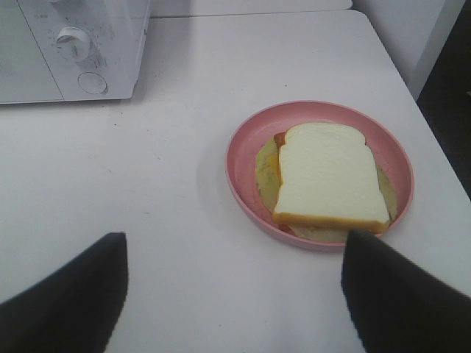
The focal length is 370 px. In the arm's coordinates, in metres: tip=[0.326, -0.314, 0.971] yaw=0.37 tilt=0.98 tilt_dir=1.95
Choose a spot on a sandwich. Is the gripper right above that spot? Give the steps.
Sandwich: pixel (330, 176)
Where the gripper would land: below the picture
Offset right in the picture ≈ 0.100 m
Offset up in the picture ≈ 0.163 m
Picture right, in the arm's axes = (cos(yaw), sin(yaw)) = (cos(0.37), sin(0.37)) = (0.932, 0.362)
Picture up, in the arm's axes = (-sin(yaw), cos(yaw)) = (-0.362, 0.932)
Move = offset right * picture right + offset up * picture up = 0.100 * (0.932, 0.362) + 0.163 * (-0.362, 0.932) = (0.034, 0.188) m
Target = tip + move = (0.326, -0.314) + (0.034, 0.188) = (0.360, -0.126) m
Length of the move = sqrt(0.034^2 + 0.188^2) = 0.191 m
Lined up (within 0.02 m)? 0.191 >= 0.02, so no
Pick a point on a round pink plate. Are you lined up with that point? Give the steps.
Round pink plate: pixel (243, 158)
Where the gripper would land: below the picture
Offset right in the picture ≈ 0.013 m
Offset up in the picture ≈ 0.222 m
Picture right, in the arm's axes = (cos(yaw), sin(yaw)) = (cos(0.37), sin(0.37)) = (0.932, 0.362)
Picture up, in the arm's axes = (-sin(yaw), cos(yaw)) = (-0.362, 0.932)
Move = offset right * picture right + offset up * picture up = 0.013 * (0.932, 0.362) + 0.222 * (-0.362, 0.932) = (-0.068, 0.212) m
Target = tip + move = (0.326, -0.314) + (-0.068, 0.212) = (0.258, -0.102) m
Length of the move = sqrt((-0.068)^2 + 0.212^2) = 0.223 m
Lined up (within 0.02 m)? 0.223 >= 0.02, so no
